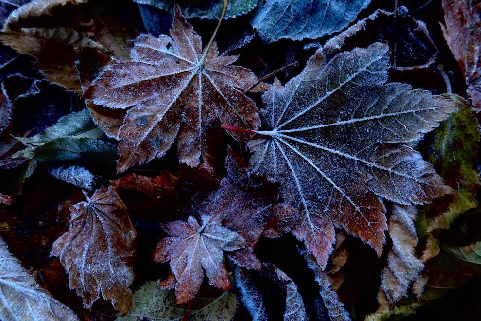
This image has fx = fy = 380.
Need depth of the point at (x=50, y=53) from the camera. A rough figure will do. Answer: 0.18 m.
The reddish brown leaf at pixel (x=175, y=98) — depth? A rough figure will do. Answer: 0.17 m.
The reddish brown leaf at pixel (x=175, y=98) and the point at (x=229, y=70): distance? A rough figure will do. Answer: 0.03 m.
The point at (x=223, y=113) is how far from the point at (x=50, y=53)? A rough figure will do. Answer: 0.09 m.
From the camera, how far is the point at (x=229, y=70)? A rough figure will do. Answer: 0.17 m.
